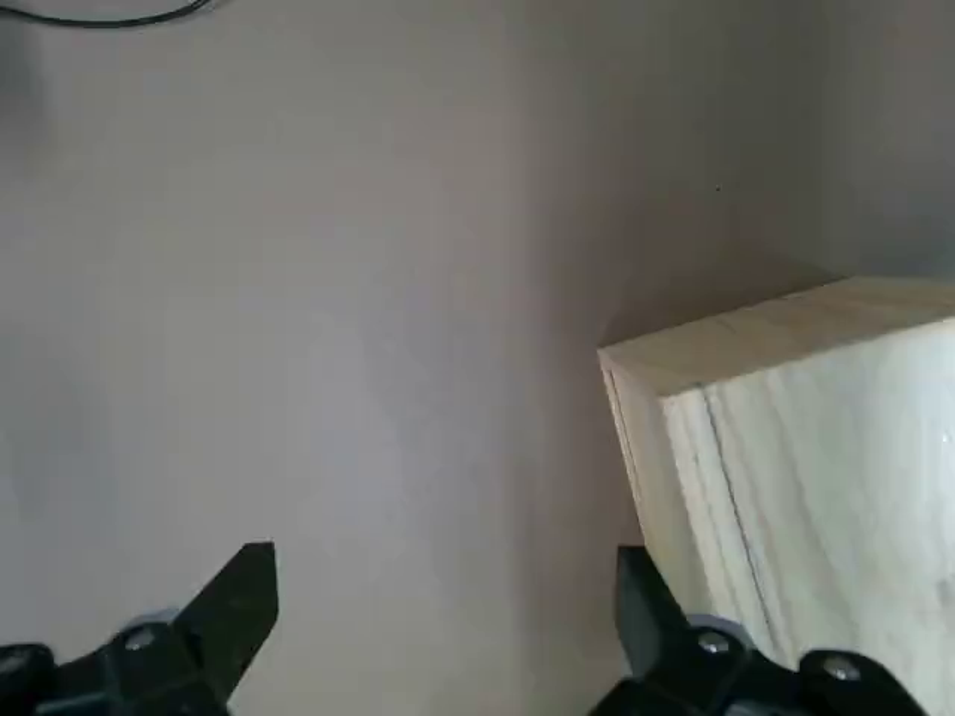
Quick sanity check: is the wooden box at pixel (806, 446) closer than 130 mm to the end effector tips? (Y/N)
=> N.
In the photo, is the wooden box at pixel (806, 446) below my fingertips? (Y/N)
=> N.
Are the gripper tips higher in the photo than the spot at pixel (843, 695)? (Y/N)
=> Y.
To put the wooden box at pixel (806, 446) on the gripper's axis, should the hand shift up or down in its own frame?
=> Down.
